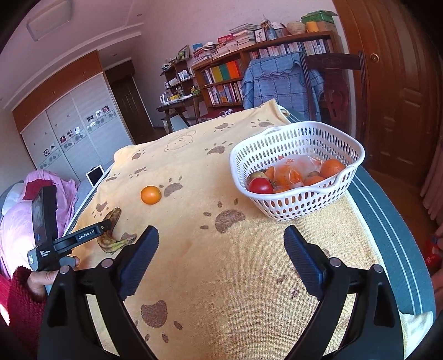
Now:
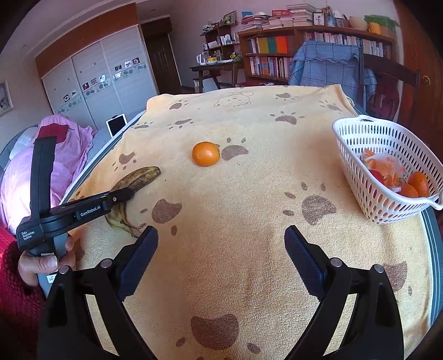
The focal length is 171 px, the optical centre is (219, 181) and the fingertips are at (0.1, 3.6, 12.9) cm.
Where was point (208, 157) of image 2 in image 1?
[152, 197]
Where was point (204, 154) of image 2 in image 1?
[148, 196]
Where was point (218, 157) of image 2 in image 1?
[160, 196]
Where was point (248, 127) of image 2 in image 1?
[185, 166]
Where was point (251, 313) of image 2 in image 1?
[175, 299]
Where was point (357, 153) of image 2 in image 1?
[269, 163]
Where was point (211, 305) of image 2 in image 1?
[151, 295]
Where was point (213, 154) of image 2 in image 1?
[155, 194]
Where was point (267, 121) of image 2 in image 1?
[201, 157]
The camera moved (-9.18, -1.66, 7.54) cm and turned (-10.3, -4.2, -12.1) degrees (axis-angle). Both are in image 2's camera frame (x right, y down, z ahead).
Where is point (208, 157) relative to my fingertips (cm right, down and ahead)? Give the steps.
In image 1: (152, 197)
Lens distortion: too large to triangulate
Estimated depth ≈ 24.6 cm
Right of the camera = (x - centre x) * depth / focal length = (208 - 219) * 24.6 / 171 = -1.6 cm
Down from the camera = (y - centre y) * depth / focal length = (157 - 181) * 24.6 / 171 = -3.5 cm
Offset = (right, down, depth) - fingertips = (-1.6, -3.5, 24.6) - (0.1, 3.6, 12.9) = (-1.7, -7.1, 11.7) cm
Would the fingertips close on that exact spot? no
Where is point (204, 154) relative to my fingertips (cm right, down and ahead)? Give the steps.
In image 1: (148, 196)
Lens distortion: too large to triangulate
Estimated depth ≈ 24.6 cm
Right of the camera = (x - centre x) * depth / focal length = (204 - 219) * 24.6 / 171 = -2.2 cm
Down from the camera = (y - centre y) * depth / focal length = (154 - 181) * 24.6 / 171 = -3.9 cm
Offset = (right, down, depth) - fingertips = (-2.2, -3.9, 24.6) - (0.1, 3.6, 12.9) = (-2.3, -7.5, 11.7) cm
Would the fingertips close on that exact spot? no
